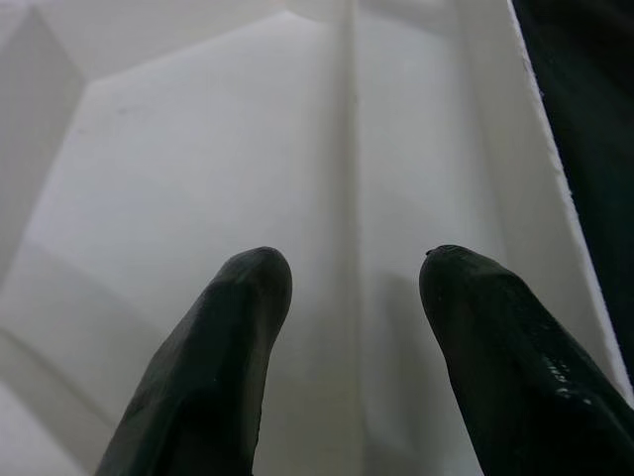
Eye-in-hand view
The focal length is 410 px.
Tell me the distance between the camera and the spot at pixel [289, 160]. Report lengths in inches. Format: JSON
=> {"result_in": 6.4}
Tell me the distance between the camera and the spot at pixel [575, 246]. Report lengths in inches. Format: JSON
=> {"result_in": 3.6}
Tell me the distance between the camera and the spot at pixel [366, 280]. Report lengths in inches. Format: JSON
=> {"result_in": 4.6}
Tell me the distance between the camera and the spot at pixel [107, 282]. Report lengths in inches. Format: JSON
=> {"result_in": 6.1}
Tell me the distance between the camera and the spot at pixel [81, 145]. Report lengths in inches. Format: JSON
=> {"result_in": 7.8}
